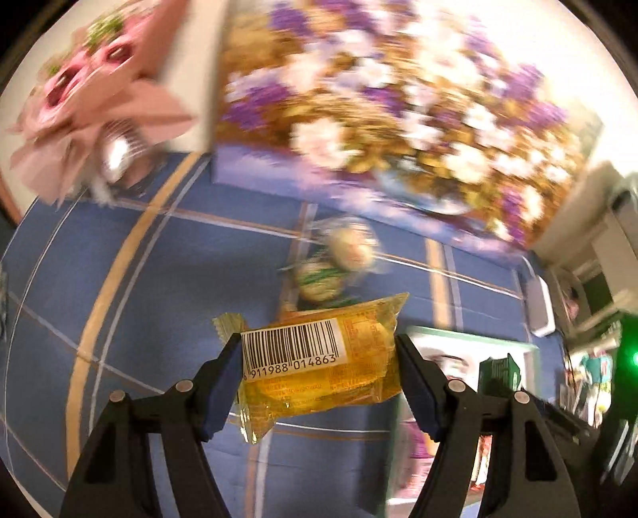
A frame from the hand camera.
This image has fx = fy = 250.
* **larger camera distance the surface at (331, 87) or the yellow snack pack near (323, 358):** the surface at (331, 87)
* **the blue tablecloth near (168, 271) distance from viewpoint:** 10 inches
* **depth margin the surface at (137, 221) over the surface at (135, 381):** 4 inches
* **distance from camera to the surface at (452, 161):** 11 inches
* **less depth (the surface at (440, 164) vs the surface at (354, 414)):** the surface at (354, 414)
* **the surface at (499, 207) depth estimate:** 12 inches
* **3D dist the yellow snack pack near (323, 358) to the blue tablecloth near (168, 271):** 10 inches
